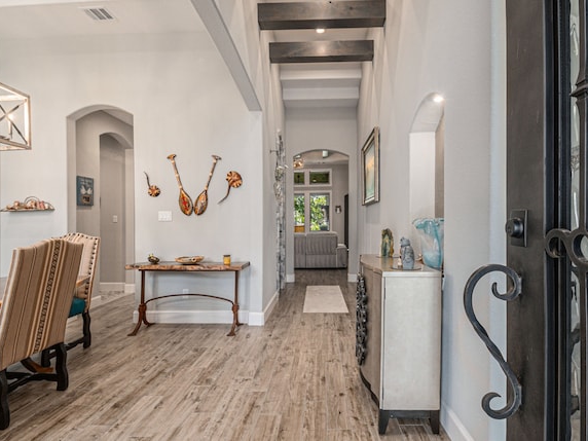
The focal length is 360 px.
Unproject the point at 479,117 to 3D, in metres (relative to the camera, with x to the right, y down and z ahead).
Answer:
(0.79, -0.44, 1.49)

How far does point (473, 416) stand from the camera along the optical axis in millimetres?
1555

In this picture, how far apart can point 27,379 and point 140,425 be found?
92cm

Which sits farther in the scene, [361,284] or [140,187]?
[140,187]

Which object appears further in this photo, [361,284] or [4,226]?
[4,226]

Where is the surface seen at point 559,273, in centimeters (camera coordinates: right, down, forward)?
(42, 8, 54)

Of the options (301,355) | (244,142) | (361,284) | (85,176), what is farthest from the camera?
(85,176)

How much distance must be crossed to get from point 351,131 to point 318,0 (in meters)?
2.95

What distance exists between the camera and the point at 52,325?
235 cm

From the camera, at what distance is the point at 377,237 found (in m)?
4.27

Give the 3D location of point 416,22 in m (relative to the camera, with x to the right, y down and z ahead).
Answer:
(0.86, -1.38, 2.44)

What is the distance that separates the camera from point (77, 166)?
16.6 ft

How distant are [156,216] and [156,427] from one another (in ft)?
8.51

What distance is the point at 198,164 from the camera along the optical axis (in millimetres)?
4127

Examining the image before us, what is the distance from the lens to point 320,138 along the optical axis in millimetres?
6760

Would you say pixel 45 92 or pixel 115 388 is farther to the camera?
pixel 45 92

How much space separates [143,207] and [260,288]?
1656 mm

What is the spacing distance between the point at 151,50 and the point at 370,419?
14.2 feet

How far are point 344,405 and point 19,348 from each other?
1.94 metres

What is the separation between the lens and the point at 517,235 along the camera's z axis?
611mm

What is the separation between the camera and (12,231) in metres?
4.34

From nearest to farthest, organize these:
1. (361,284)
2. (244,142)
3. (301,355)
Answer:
(361,284) → (301,355) → (244,142)

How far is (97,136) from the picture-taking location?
5408 mm
